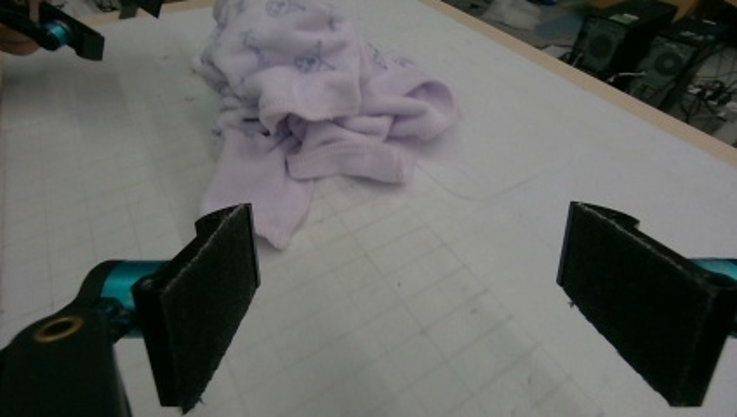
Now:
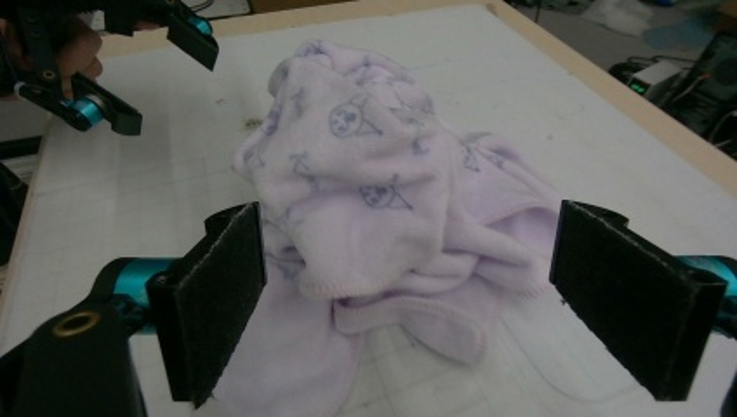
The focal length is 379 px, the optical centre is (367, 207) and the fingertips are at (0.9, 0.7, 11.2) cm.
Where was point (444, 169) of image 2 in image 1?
[353, 42]
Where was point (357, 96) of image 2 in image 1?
out of view
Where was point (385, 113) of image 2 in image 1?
out of view
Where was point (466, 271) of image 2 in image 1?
[385, 128]
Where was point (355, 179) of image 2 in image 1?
[290, 48]
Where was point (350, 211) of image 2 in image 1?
[289, 74]
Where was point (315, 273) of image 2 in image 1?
[268, 104]
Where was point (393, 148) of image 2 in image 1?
[315, 21]
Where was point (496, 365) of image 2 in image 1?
[414, 189]
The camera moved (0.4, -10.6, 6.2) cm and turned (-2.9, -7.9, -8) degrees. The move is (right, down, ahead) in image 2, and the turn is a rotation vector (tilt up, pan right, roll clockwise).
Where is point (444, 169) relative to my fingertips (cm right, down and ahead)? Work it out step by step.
Match in image 1: (353, 42)
Lens distortion: small
Corrected for the turn = (353, 42) rotated by (2.9, 7.9, 8) degrees = (431, 20)
Parallax in y = 20 − 169 = -149 px
Pixels from centre = 20 − 207 = -187 px
Depth = (focal length × move down − pixels from centre × move ahead) / parallax = (379 × (-10.6) − (-187) × 6.2) / (-149) = (-4017.4 − (-1159.4)) / (-149) = -2858 / (-149) = 19.2 cm
Right of the camera = (x − centre x) × depth / focal length = (444 − 367) × 19.2 / 379 = 3.9 cm
Down from the camera = (y − centre y) × depth / focal length = (169 − 207) × 19.2 / 379 = -1.9 cm
Offset = (right, down, depth) − fingertips = (3.9, -1.9, 19.2) − (0.9, 0.7, 11.2) = (3.0, -2.6, 8.0) cm
Between the fingers? no
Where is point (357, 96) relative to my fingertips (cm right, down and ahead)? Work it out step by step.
Match in image 1: out of view, so can't triangulate
Depth by eye ≈ 17.7 cm
Right of the camera = (x − centre x) × depth / focal length = (357 − 367) × 17.7 / 379 = -0.5 cm
Down from the camera = (y − centre y) × depth / focal length = (96 − 207) × 17.7 / 379 = -5.2 cm
Offset = (right, down, depth) − fingertips = (-0.5, -5.2, 17.7) − (0.9, 0.7, 11.2) = (-1.4, -5.9, 6.5) cm
Between the fingers? no
